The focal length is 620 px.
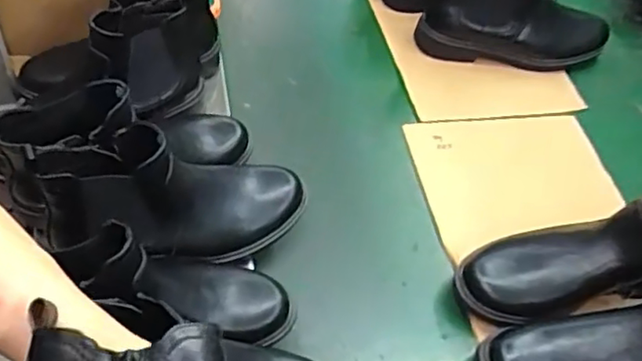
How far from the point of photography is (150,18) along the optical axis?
2.128ft

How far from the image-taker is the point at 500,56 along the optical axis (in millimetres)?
943

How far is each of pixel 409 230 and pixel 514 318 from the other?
0.487ft

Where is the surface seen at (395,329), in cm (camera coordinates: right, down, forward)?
(7.8, 16.2, 71.6)

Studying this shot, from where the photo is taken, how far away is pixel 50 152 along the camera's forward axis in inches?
20.35

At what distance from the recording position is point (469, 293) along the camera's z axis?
688 millimetres

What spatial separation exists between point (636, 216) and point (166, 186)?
441 mm

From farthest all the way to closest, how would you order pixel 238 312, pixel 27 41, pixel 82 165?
pixel 27 41
pixel 238 312
pixel 82 165

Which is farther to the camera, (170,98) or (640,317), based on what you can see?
(170,98)

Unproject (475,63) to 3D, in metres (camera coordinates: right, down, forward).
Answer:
(0.227, -0.177, 0.947)

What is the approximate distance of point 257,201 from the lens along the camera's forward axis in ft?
2.223

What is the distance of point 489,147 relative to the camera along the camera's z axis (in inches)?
33.74

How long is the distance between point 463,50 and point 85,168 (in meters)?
0.617

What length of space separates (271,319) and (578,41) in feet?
2.088

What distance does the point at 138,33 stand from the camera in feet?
2.057

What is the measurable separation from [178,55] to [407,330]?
40.1 cm

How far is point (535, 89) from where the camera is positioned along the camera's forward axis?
933 millimetres

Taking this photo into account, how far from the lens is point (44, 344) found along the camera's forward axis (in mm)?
332

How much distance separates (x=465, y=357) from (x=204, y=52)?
45.6 centimetres

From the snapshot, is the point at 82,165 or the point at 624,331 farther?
the point at 624,331

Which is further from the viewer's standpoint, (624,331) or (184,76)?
(184,76)

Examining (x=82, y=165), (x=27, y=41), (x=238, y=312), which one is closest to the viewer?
(x=82, y=165)

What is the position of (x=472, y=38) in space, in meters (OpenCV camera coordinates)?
(0.219, -0.211, 0.923)
